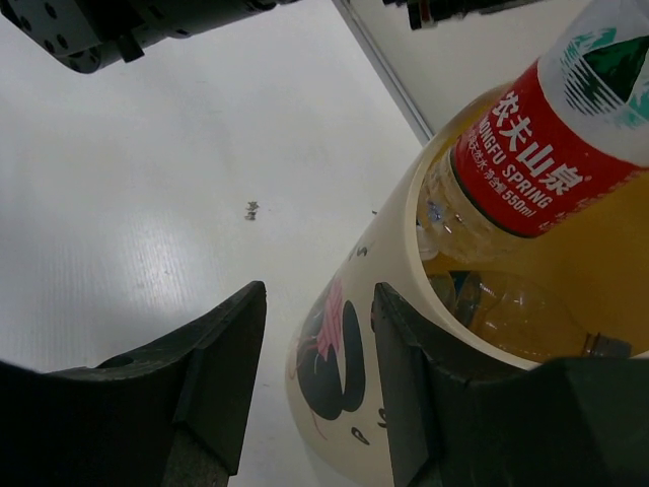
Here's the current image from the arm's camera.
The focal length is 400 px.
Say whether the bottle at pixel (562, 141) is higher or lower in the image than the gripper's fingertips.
higher

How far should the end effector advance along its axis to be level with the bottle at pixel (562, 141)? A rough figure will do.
approx. 4 cm

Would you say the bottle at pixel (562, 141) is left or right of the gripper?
right

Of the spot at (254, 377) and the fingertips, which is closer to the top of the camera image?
the fingertips

